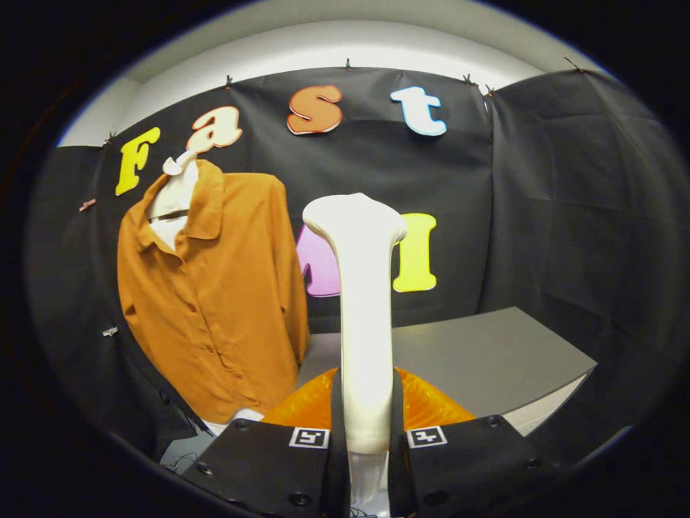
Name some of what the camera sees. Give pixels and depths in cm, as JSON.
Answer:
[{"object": "orange shirt", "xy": [221, 302], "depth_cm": 36.8}, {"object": "grey bench", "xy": [494, 360], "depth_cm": 32.6}, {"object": "white garment steamer", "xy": [364, 302], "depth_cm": 12.1}]

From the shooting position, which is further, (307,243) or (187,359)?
(307,243)

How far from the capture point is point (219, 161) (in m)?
0.704

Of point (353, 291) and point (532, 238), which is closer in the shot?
point (353, 291)

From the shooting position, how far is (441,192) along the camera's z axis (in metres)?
0.796

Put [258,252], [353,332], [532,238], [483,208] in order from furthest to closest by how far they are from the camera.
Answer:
[483,208], [532,238], [258,252], [353,332]

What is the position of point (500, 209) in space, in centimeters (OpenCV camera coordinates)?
(62.8, -24.2, 79.2)

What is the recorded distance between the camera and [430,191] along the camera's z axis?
0.793 m

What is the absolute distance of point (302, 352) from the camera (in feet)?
1.413

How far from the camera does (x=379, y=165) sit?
76.5 cm

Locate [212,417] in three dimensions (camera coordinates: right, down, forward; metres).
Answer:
(-0.355, 0.445, 0.383)

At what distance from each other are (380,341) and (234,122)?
967mm

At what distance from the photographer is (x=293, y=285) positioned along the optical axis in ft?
1.291

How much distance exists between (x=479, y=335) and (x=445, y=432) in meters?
0.453

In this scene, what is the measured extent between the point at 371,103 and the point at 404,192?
43.6 cm

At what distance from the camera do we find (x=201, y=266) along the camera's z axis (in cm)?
36.0

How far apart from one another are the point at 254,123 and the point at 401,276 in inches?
34.60

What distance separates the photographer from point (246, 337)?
37.4 centimetres
